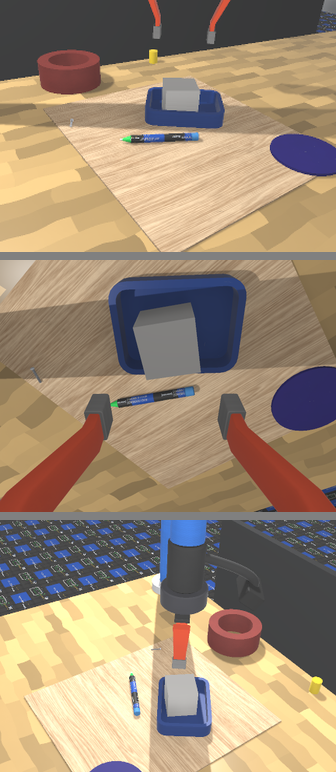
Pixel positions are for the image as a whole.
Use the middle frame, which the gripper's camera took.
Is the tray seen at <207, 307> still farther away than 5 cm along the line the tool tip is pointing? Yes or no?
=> Yes
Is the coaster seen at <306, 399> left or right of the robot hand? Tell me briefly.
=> The answer is right.
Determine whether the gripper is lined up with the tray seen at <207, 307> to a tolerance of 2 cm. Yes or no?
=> No
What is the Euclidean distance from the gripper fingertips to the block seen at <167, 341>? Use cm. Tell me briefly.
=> 8 cm in a straight line.
